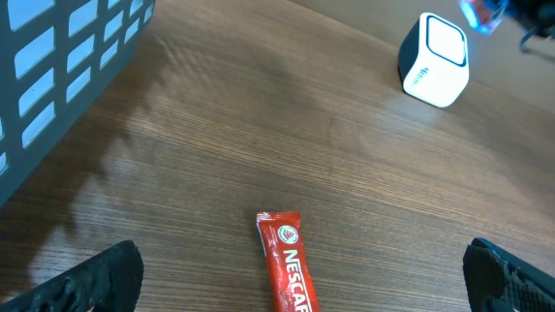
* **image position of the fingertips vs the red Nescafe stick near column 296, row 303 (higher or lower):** higher
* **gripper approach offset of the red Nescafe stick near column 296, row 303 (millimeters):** 57
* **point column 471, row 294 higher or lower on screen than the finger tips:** lower
